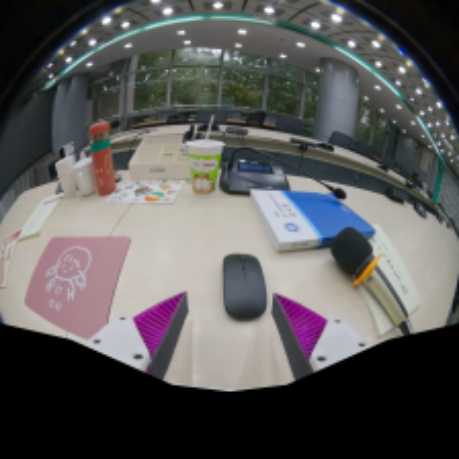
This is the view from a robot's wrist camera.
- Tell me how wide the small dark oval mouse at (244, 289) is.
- 5.4 cm.
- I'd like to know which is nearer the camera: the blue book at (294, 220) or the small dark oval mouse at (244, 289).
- The small dark oval mouse.
